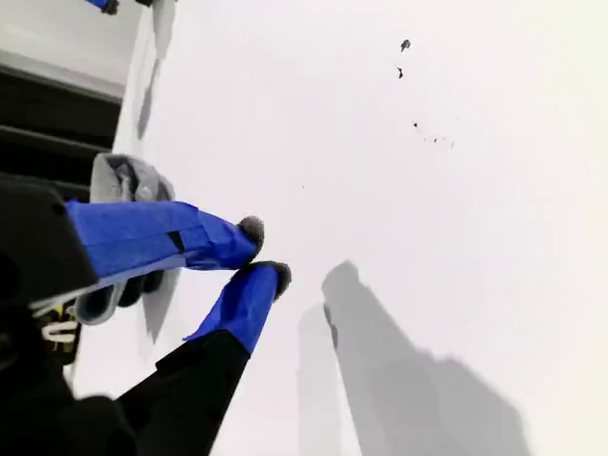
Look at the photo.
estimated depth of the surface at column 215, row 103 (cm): 29.5
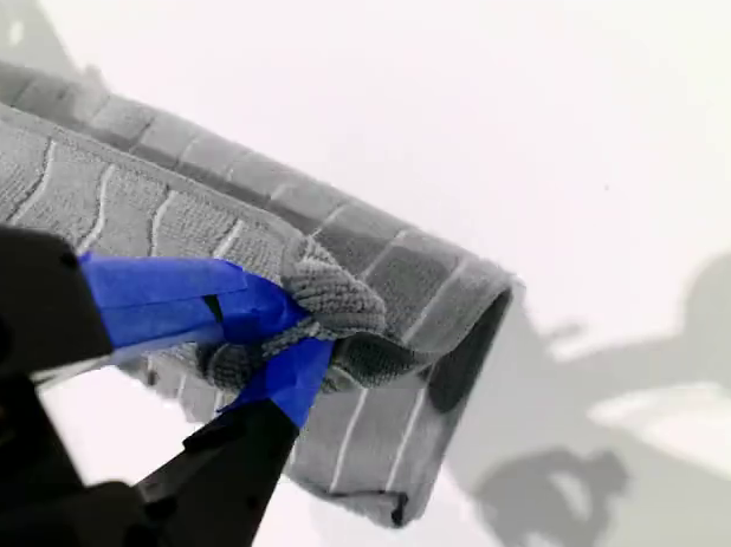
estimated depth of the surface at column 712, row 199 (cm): 15.9
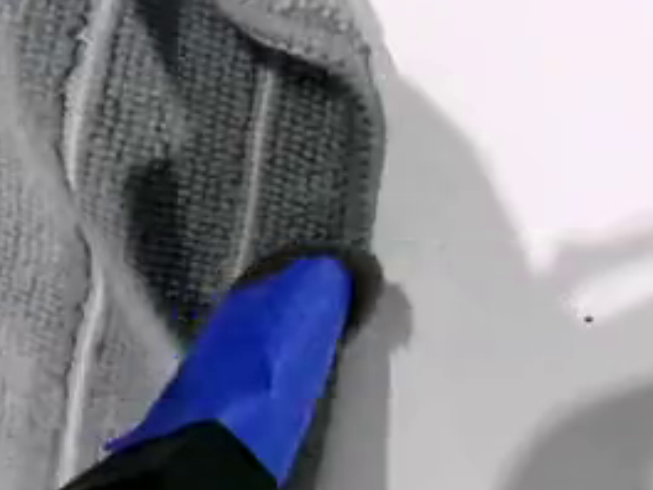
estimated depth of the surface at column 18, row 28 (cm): 15.8
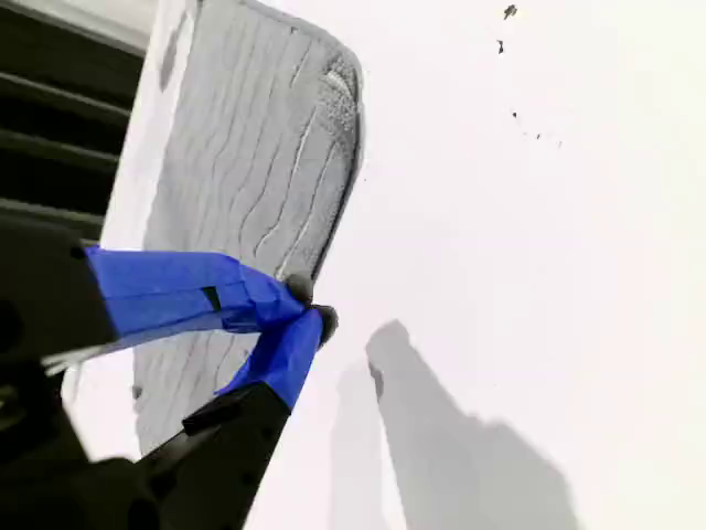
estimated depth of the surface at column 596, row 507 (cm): 9.4
